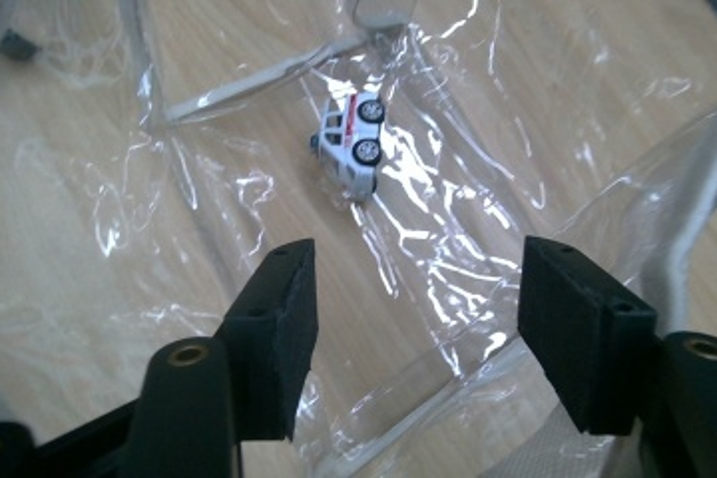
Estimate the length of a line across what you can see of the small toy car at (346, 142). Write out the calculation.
Physical size ≈ 5.4 cm
Endpoints: (344, 187), (349, 96)
Size in the image = sqrt((349 - 344)^2 + (187 - 96)^2) = 91 px
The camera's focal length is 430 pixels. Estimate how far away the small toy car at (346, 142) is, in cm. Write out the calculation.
Depth = focal length * physical size / size in the image = 430 * 5.4 / 91 = 25.5 cm
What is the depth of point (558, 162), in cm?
31.3
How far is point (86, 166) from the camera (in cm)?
27.0
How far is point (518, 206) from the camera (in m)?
0.300
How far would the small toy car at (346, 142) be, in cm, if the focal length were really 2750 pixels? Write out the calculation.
Depth = focal length * physical size / size in the image = 2750 * 5.4 / 91 = 163.2 cm
